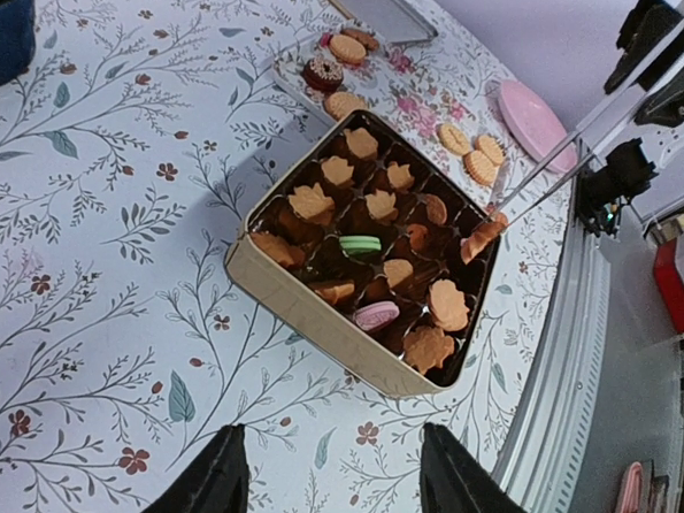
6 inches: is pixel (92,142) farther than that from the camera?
Yes
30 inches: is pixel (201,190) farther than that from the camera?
No
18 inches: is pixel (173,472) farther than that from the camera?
No
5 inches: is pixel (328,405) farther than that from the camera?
Yes
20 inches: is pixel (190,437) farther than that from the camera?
No
